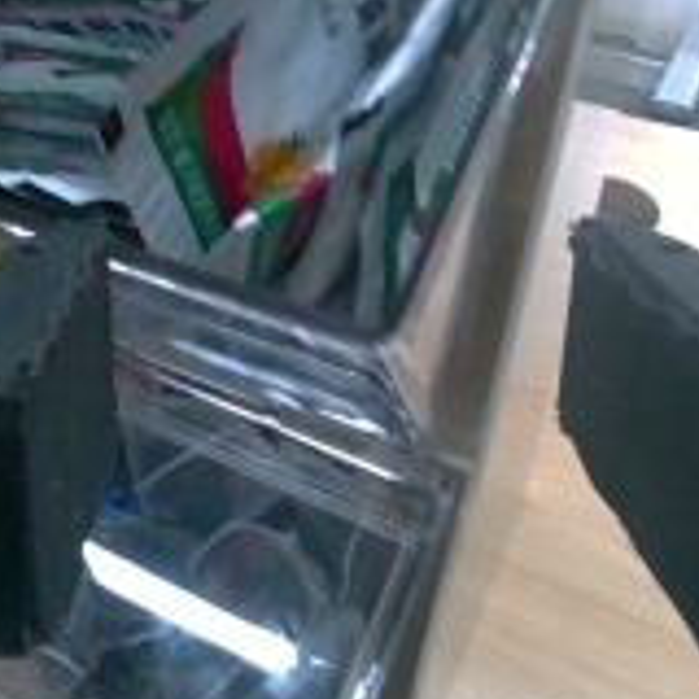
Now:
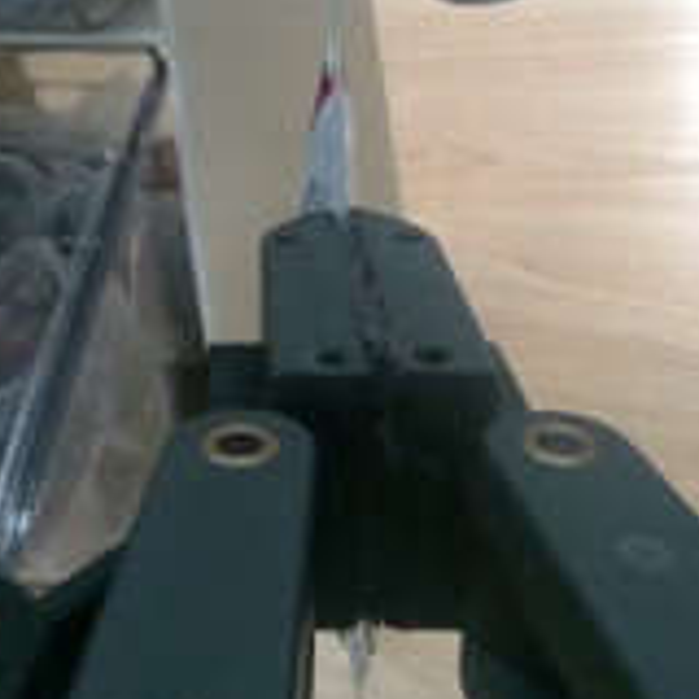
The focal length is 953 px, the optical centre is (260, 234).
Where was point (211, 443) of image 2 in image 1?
on the gripper
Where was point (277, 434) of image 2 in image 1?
on the gripper
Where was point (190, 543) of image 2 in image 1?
on the gripper
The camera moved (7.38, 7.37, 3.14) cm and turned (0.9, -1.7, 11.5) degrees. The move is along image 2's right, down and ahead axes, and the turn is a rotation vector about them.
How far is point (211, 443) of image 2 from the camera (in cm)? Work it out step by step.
Same point in image 1: it moves with the camera, so can't triangulate
Estimated depth ≈ 7.2 cm
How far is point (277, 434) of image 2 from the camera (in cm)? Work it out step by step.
Same point in image 1: it moves with the camera, so can't triangulate
Estimated depth ≈ 7.2 cm
